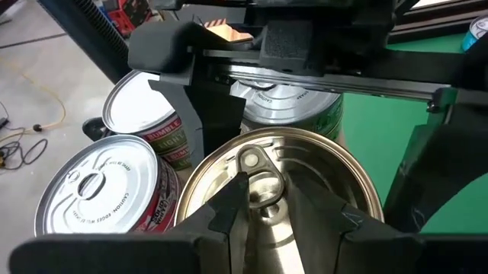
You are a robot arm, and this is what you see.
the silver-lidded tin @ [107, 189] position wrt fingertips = left 9.0 cm, down 2.0 cm, forward 2.7 cm
